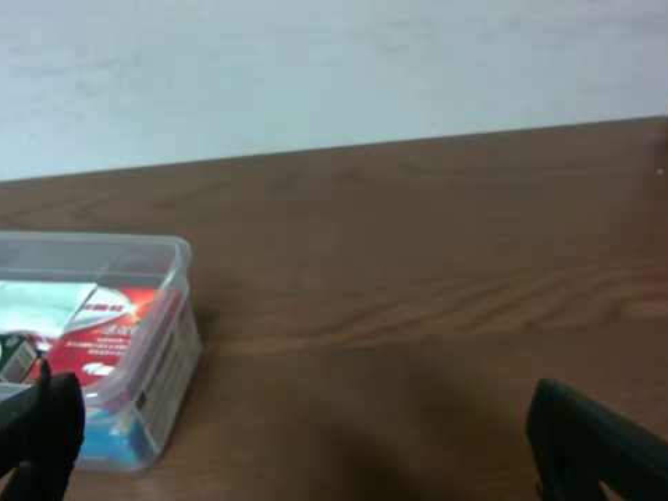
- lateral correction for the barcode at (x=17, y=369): left
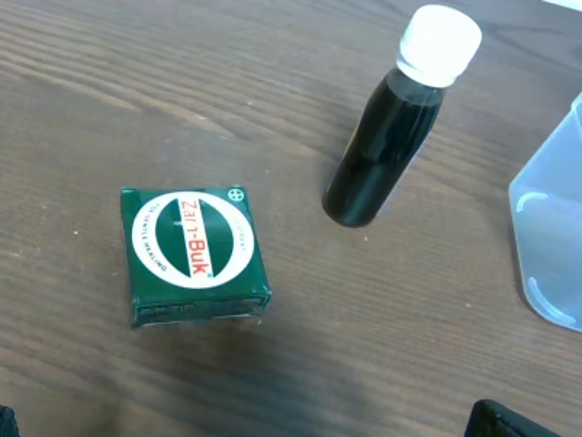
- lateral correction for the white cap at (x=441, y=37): right
